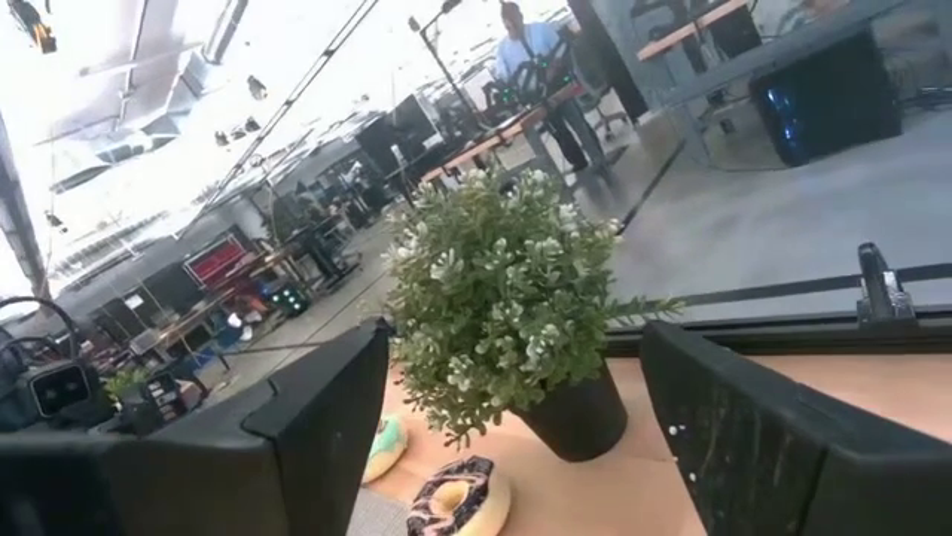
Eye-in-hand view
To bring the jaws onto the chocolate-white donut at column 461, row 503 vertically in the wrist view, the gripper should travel 22.4 cm down.
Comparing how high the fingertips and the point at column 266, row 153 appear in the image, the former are lower.
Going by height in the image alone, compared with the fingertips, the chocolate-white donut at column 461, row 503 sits lower.
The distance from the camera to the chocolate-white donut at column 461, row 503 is 34.2 cm.
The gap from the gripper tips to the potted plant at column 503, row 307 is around 15.9 cm.
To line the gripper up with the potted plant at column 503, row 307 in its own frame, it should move 0.4 cm right and 6.1 cm down.
